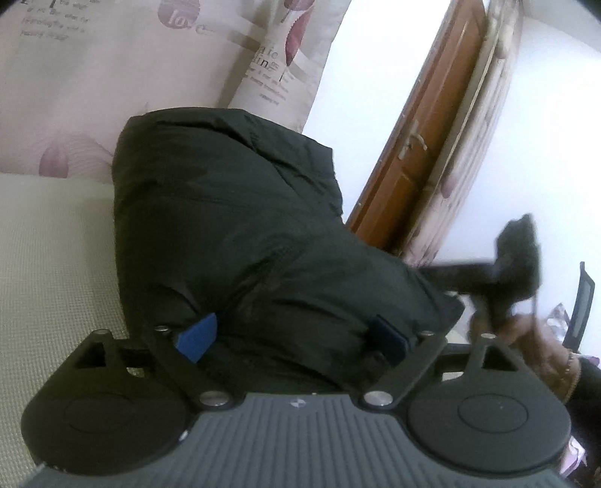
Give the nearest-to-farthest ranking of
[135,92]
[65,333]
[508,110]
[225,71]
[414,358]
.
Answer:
[414,358]
[65,333]
[135,92]
[225,71]
[508,110]

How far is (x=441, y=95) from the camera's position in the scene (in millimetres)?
964

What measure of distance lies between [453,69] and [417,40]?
14.36 inches

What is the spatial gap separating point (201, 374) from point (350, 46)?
774 mm

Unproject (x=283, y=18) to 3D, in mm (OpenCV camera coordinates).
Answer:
(-27, -402, 361)

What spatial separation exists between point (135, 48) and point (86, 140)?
0.166 metres

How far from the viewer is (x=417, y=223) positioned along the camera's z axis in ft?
4.060

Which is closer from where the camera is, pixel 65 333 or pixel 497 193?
pixel 65 333

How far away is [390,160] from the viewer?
95.3cm

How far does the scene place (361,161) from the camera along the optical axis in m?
0.866

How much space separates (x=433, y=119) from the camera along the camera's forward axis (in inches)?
39.58

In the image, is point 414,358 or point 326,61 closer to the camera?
point 414,358

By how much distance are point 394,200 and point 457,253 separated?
599mm

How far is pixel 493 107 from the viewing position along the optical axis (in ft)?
3.695

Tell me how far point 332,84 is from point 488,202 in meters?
1.201

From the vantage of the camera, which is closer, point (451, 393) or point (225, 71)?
point (451, 393)

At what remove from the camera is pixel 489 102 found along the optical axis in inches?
42.83

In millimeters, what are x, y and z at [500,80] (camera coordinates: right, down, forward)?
(1146, -972, 1053)

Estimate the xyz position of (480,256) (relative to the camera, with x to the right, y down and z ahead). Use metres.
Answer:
(1.013, 0.031, 1.331)

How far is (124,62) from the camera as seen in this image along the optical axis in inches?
11.71

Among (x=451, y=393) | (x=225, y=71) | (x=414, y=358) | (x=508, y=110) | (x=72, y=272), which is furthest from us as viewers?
(x=508, y=110)

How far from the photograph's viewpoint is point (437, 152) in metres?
1.174

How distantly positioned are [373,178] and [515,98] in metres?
1.247
